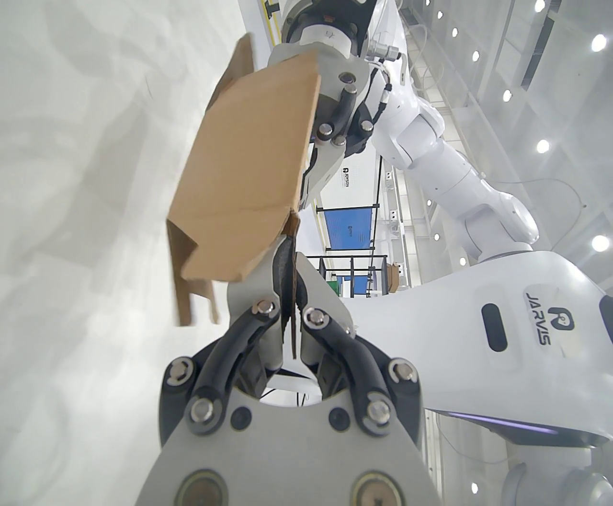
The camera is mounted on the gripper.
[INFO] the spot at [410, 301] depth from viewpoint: 44.3 cm
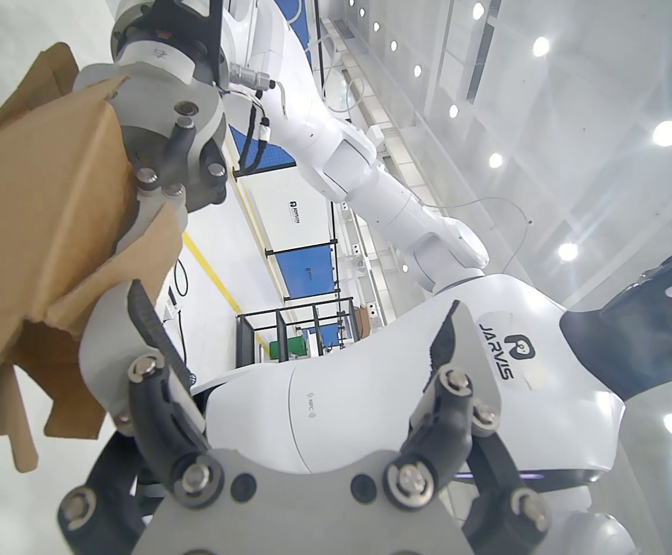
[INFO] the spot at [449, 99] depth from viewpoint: 484.6 cm
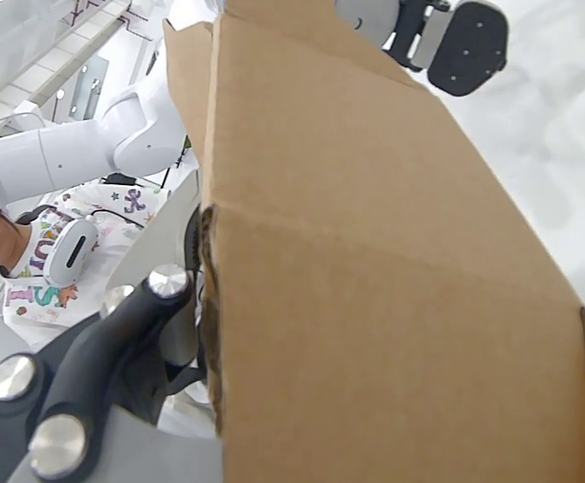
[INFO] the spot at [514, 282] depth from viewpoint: 8.9 cm
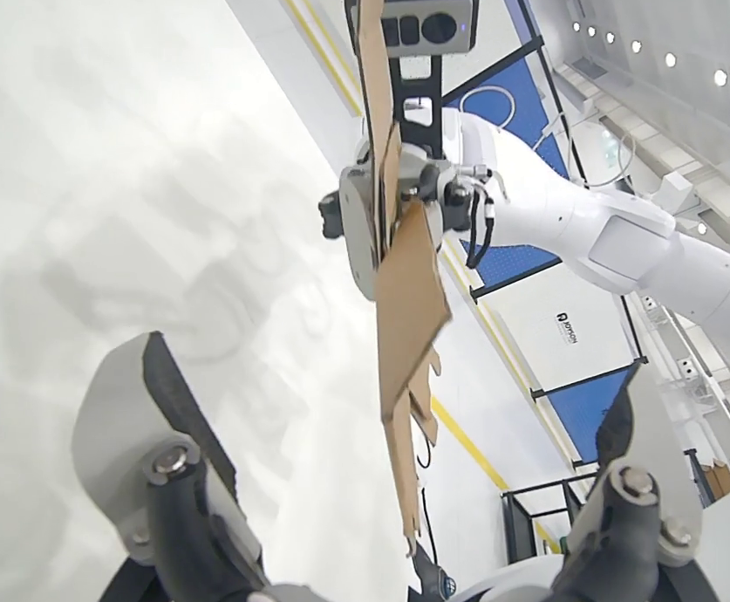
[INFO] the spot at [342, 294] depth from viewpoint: 52.8 cm
